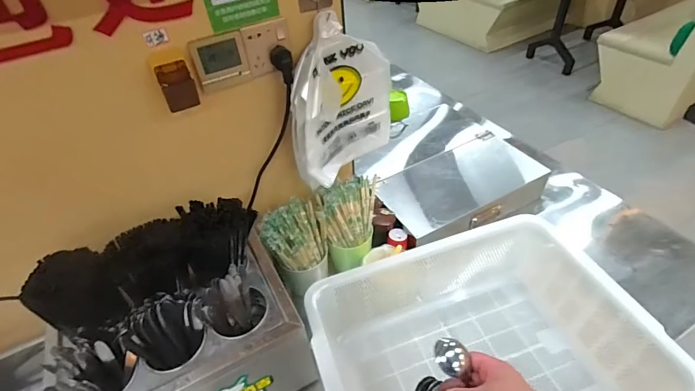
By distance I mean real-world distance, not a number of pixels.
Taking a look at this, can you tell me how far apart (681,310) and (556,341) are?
26.7 centimetres

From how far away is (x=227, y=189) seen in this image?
84.2 cm

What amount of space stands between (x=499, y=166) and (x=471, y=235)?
0.335 meters

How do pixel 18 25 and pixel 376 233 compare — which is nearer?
pixel 18 25

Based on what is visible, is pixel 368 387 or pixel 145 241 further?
pixel 368 387

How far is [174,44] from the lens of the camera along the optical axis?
0.618 m

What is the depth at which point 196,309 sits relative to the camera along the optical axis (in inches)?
24.84

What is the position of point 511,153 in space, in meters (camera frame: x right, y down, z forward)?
(0.480, -0.123, 1.150)

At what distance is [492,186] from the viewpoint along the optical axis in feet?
3.665

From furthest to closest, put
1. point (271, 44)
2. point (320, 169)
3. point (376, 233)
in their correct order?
1. point (376, 233)
2. point (320, 169)
3. point (271, 44)

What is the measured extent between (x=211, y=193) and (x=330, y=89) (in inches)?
13.40

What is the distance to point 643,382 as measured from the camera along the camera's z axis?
0.681 m

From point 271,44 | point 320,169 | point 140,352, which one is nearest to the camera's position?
point 140,352

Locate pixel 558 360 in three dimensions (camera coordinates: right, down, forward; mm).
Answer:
(423, 332, 794)

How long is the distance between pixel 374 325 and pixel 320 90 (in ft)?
1.676

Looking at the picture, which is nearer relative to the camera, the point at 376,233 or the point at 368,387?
the point at 368,387

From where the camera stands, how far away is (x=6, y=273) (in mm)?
838

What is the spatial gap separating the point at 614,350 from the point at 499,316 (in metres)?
0.214

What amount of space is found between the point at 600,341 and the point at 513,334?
0.508 feet

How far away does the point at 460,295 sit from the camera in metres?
0.923

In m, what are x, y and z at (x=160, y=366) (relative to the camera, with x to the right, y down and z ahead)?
(-0.308, 0.281, 0.635)

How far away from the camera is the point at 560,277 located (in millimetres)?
833

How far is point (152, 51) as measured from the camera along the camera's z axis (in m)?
0.606
